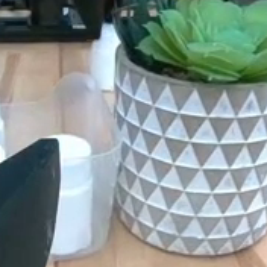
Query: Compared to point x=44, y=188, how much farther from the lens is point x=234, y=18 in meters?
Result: Around 0.219 m.
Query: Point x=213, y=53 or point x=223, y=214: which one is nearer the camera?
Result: Point x=213, y=53.
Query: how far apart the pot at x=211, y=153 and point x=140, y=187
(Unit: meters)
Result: Around 0.060 m.
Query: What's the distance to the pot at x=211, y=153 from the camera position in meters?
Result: Around 0.308 m.
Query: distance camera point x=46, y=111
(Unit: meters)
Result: Around 0.519 m.
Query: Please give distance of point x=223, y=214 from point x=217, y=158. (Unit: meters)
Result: Around 0.044 m.
